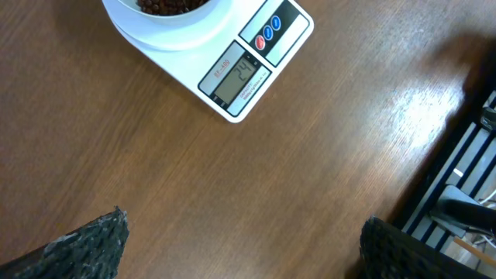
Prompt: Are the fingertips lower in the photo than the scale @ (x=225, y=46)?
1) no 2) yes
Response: 2

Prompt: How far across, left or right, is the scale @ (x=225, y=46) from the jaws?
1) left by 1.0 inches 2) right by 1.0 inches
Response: 1

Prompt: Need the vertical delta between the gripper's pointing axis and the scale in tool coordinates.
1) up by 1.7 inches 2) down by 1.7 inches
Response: 1

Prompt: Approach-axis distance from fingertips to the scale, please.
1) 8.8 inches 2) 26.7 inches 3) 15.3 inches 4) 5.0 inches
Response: 1

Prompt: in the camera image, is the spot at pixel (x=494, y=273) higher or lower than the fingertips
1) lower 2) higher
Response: 1

